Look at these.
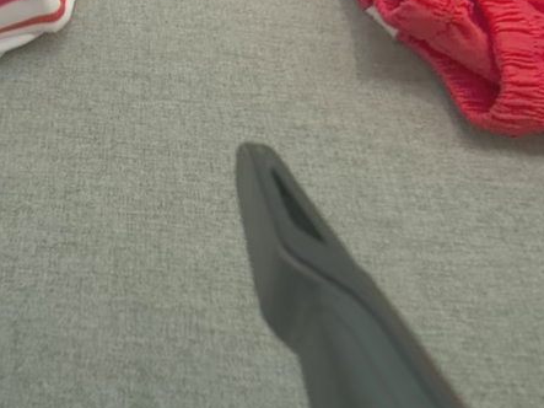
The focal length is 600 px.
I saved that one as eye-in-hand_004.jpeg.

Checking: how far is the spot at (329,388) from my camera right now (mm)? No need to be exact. 75
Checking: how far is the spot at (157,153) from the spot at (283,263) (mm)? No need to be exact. 127
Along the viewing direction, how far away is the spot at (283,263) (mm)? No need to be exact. 85
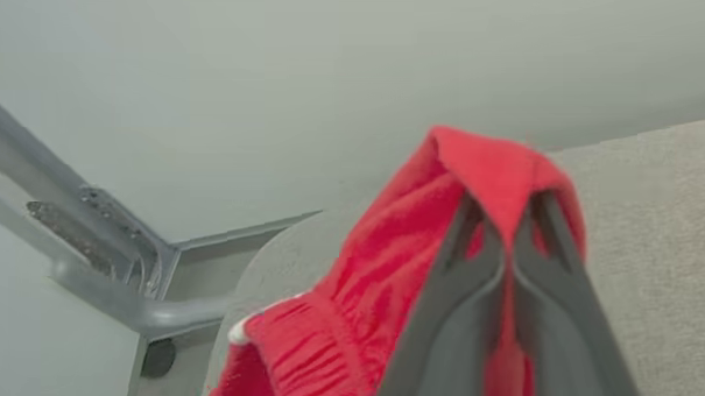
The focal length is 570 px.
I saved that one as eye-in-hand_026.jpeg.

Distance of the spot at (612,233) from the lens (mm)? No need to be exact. 367
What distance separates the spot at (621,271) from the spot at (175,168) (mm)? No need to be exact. 678
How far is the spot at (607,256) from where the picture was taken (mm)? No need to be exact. 356
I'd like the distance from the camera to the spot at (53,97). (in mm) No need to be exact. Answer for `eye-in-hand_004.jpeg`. 204
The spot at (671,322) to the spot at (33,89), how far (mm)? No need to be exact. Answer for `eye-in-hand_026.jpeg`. 765
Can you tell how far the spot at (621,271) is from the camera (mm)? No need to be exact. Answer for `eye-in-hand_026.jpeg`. 345
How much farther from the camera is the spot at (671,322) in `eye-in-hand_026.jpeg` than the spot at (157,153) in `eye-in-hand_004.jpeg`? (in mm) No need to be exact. 109
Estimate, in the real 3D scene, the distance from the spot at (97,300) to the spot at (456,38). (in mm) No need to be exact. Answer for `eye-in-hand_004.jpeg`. 156
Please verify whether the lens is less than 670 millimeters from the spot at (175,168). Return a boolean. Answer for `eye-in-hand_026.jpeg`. false
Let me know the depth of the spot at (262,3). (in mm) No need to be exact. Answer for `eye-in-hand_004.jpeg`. 267
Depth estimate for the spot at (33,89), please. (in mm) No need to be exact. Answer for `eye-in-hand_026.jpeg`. 779
